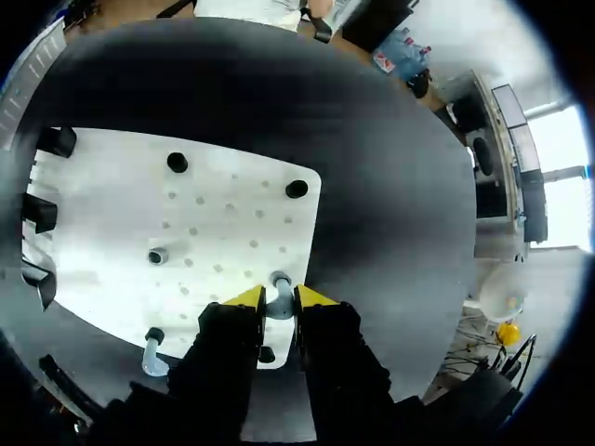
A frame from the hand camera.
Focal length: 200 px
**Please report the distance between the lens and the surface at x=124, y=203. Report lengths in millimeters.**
100 mm

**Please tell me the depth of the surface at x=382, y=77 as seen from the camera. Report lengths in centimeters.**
19.3 cm

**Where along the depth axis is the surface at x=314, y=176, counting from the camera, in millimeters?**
141 mm

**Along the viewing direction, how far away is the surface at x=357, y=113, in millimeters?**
170 mm

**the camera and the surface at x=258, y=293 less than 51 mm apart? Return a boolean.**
False

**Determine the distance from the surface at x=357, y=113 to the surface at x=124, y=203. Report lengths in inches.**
8.5 in

